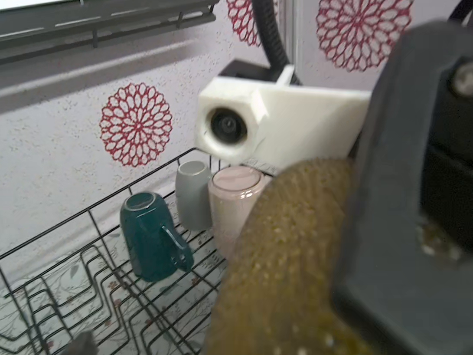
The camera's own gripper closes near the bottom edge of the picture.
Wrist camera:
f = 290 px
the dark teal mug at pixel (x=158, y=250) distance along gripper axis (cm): 27.0
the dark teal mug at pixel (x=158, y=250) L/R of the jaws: left
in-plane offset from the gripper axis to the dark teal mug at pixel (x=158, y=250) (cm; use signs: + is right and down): [-6.1, 18.4]
